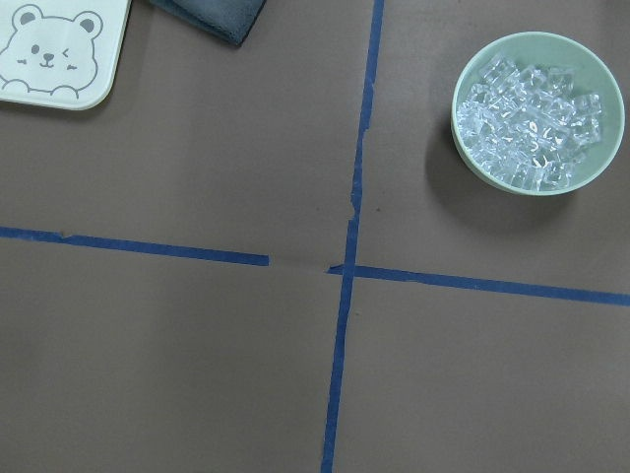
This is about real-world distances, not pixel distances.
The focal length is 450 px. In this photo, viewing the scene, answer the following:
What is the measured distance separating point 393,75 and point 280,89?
10.7 centimetres

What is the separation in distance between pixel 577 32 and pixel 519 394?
338 mm

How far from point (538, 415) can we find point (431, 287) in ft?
0.458

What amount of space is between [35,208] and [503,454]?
18.58 inches

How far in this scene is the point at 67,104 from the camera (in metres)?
0.428

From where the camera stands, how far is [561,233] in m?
0.405

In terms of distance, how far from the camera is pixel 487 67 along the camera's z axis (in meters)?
0.385

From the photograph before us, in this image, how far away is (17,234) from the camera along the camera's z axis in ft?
1.385

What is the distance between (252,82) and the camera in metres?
0.432

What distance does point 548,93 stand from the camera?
388mm

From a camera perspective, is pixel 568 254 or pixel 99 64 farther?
pixel 99 64

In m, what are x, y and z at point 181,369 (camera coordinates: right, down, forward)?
(-0.119, 0.118, 0.402)

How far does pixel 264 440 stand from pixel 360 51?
14.34 inches

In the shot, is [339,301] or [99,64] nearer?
[339,301]

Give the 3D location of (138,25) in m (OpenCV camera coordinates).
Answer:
(-0.173, -0.205, 0.443)

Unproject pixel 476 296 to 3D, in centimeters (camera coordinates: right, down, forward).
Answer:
(14.2, 5.4, 40.1)

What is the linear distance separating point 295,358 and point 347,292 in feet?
0.242

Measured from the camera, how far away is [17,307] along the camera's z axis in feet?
1.359

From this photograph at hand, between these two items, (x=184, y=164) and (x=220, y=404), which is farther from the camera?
(x=184, y=164)

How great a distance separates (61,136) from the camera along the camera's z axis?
1.416ft

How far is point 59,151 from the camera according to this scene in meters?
0.430
